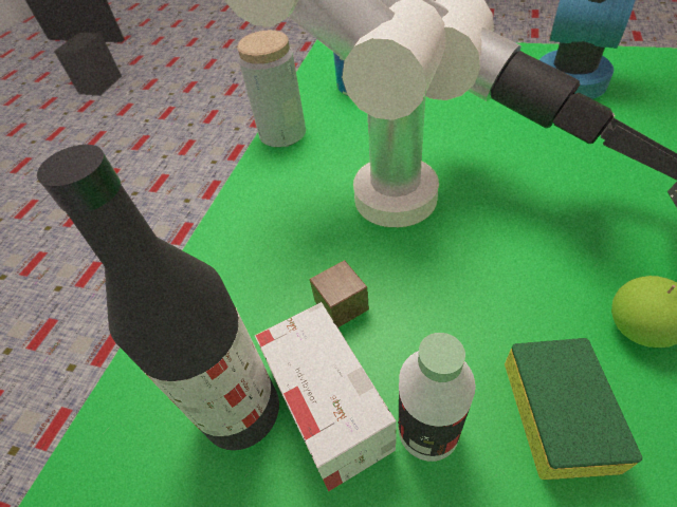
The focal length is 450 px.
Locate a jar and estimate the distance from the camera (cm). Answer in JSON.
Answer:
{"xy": [272, 87], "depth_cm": 61.9}

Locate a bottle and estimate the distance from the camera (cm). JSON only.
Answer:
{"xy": [166, 305], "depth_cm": 25.8}

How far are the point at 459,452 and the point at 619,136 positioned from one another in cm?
31.9

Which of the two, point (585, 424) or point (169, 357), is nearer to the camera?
point (169, 357)

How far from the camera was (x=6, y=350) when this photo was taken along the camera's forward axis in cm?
135.5

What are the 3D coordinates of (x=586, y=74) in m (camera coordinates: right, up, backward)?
(0.384, 0.277, -0.692)

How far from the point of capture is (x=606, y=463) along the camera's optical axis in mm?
340

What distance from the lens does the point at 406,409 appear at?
13.03 inches

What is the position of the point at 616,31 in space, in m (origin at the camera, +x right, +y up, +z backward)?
(0.386, 0.310, -0.622)

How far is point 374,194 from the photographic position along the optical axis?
0.562 metres

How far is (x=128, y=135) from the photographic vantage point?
80.79 inches

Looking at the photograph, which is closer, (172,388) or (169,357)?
(169,357)

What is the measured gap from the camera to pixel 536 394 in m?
0.378

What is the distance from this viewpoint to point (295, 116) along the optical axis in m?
0.670

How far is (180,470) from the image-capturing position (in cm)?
40.4

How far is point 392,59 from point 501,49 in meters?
0.139

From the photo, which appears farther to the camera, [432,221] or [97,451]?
[432,221]

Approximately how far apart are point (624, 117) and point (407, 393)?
60.0cm

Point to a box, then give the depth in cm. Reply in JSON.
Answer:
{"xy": [328, 395], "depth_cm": 35.9}

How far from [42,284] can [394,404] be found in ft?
4.967
